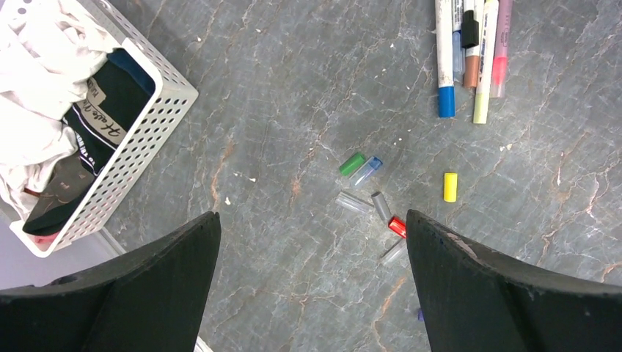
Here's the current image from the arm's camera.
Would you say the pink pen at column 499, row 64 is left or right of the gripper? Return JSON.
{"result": "right"}
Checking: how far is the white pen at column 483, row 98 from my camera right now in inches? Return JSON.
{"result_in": 12.5}
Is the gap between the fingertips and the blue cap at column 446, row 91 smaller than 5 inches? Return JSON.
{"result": false}
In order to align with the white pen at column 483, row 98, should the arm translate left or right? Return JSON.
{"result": "right"}
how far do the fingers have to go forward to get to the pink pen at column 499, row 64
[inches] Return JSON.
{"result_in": 8.0}
